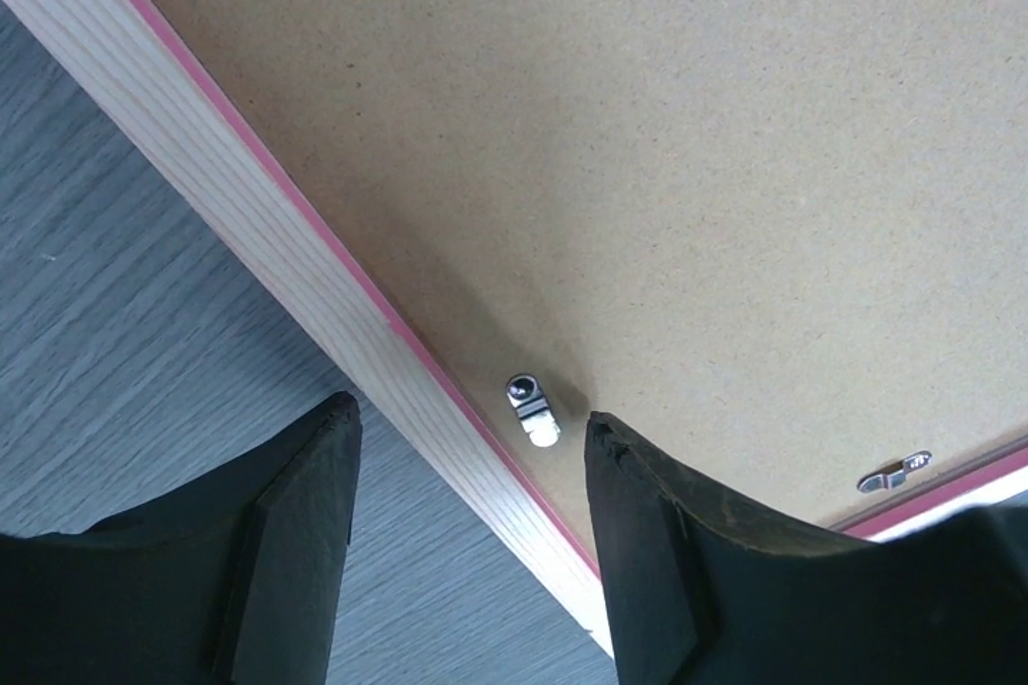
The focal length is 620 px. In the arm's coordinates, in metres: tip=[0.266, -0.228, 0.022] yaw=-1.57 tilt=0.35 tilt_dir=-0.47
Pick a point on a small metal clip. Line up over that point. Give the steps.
Small metal clip: pixel (526, 396)
Going straight down, the gripper lands at: (473, 419)
Offset right in the image: about 0.014 m
Offset up in the image: about 0.001 m
Image right, in the arm's axes = (cos(yaw), sin(yaw)) = (cos(-1.57), sin(-1.57)) = (0.001, -1.000)
Image up, in the arm's axes = (-sin(yaw), cos(yaw)) = (1.000, 0.001)
Move = offset right * image right + offset up * image up = 0.014 * (0.001, -1.000) + 0.001 * (1.000, 0.001) = (0.001, -0.014) m
Goal = tip + move = (0.266, -0.228) + (0.001, -0.014) = (0.267, -0.242) m
Length of the move = sqrt(0.001^2 + (-0.014)^2) = 0.014 m
Lined up already (within 0.02 m)? 0.014 < 0.02, so yes
